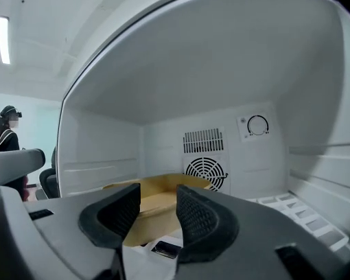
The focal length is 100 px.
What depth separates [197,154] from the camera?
235 millimetres

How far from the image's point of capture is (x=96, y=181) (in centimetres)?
15.8

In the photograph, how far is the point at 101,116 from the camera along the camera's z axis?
177 mm

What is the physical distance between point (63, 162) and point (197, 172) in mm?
259

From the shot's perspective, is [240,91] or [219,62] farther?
[240,91]

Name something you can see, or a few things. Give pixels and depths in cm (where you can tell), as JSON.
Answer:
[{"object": "fan grille", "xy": [206, 172], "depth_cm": 22.3}, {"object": "person", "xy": [7, 136]}]

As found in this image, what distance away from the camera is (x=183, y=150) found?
0.25 meters

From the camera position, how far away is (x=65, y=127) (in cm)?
11.4

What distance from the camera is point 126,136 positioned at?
244mm

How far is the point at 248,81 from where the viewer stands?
0.391 feet

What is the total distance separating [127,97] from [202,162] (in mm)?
198

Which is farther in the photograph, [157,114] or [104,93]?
[157,114]

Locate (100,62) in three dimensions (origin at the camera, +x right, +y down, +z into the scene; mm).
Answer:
(-71, -78, 71)

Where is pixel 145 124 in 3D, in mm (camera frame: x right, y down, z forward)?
(-81, -44, 280)

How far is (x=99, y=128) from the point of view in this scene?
0.570 ft

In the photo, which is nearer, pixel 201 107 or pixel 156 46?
pixel 156 46

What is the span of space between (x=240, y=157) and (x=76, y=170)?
0.31 m

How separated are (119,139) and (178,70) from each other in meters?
0.20
